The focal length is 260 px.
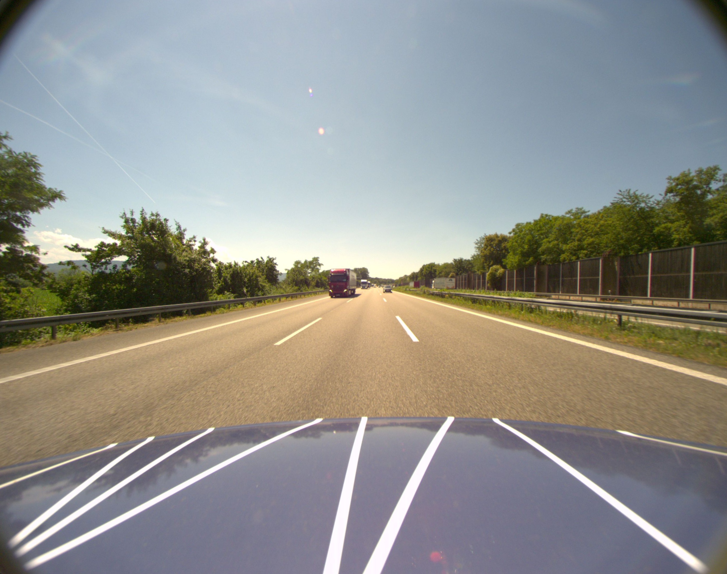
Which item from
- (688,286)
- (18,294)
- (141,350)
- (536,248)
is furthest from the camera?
(536,248)

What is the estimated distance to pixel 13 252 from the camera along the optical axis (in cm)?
951

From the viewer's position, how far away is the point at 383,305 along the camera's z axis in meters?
21.0

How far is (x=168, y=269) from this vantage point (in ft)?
51.4

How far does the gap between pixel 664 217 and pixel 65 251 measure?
49.3 metres

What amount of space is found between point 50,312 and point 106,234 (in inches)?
217

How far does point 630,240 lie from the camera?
97.4 ft

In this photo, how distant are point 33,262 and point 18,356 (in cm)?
498

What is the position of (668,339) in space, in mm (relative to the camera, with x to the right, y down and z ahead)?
(8168, 1343, 6874)

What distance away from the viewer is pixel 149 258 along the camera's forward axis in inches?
598

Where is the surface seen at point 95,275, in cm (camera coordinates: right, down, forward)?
(-1298, -69, 1232)

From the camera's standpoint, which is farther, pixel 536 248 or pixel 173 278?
pixel 536 248

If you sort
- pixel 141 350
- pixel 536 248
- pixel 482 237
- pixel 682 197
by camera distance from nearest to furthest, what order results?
pixel 141 350, pixel 682 197, pixel 536 248, pixel 482 237

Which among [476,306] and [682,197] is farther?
[682,197]

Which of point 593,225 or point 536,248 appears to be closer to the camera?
point 593,225

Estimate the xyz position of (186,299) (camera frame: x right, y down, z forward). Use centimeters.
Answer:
(-1167, 62, 1668)

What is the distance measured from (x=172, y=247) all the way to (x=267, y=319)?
8.60 m

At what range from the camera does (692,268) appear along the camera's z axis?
73.4 ft

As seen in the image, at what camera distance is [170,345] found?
25.4 feet

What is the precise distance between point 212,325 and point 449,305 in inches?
615

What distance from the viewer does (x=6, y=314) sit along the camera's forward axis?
10785 millimetres

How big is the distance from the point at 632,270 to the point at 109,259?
149ft

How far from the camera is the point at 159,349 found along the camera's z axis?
7223 millimetres
